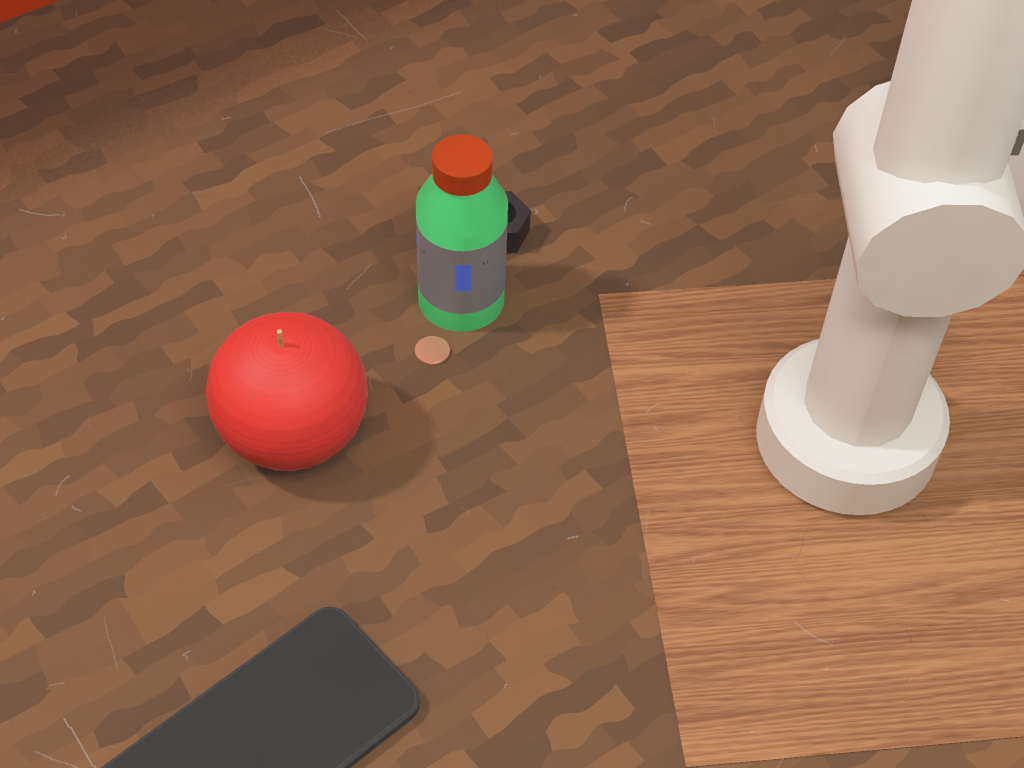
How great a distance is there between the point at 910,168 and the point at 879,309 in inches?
3.30

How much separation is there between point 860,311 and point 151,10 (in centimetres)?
52.9

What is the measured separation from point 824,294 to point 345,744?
36.9 centimetres

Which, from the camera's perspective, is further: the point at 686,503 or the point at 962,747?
the point at 686,503

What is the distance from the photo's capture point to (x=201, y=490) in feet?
2.637

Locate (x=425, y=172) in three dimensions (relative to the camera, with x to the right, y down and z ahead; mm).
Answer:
(-50, -123, 943)

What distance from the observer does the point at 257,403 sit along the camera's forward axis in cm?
76.0

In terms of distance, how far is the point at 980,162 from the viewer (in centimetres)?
63.6

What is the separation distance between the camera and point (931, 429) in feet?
2.609

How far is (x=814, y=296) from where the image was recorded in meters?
0.892

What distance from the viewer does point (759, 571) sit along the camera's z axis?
2.571 ft

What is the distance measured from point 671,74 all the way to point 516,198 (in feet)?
0.522

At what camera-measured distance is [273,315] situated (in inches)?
31.02

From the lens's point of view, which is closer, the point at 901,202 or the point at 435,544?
the point at 901,202

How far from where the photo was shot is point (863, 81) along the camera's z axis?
1.002 meters

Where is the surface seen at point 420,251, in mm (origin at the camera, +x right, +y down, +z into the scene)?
(-48, -69, 839)

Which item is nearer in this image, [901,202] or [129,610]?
[901,202]

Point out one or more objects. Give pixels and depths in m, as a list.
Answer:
- bottle (461, 237): 0.811 m
